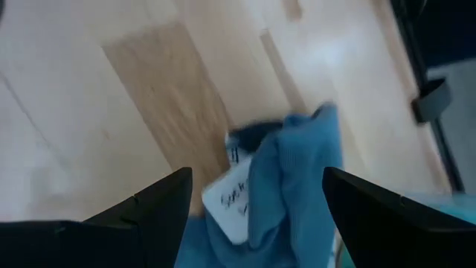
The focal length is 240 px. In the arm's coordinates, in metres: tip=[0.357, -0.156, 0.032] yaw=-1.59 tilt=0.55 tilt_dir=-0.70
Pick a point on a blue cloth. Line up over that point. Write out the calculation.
Blue cloth: pixel (290, 220)
Spot straight below the gripper: (248, 175)
Offset right in the picture ≈ 0.023 m
Offset up in the picture ≈ -0.026 m
Picture right, in the arm's axes = (cos(yaw), sin(yaw)) = (cos(-1.59), sin(-1.59)) = (-0.019, -1.000)
Picture up, in the arm's axes = (-sin(yaw), cos(yaw)) = (1.000, -0.019)
Move = offset right × picture right + offset up × picture up = 0.023 × (-0.019, -1.000) + (-0.026) × (1.000, -0.019) = (-0.026, -0.023) m
Target = tip + move = (0.357, -0.156) + (-0.026, -0.023) = (0.331, -0.179) m
Length of the move = √((-0.026)² + (-0.023)²) = 0.035 m
Lined up before the move (within 0.02 m)? 0.035 ≥ 0.02, so no
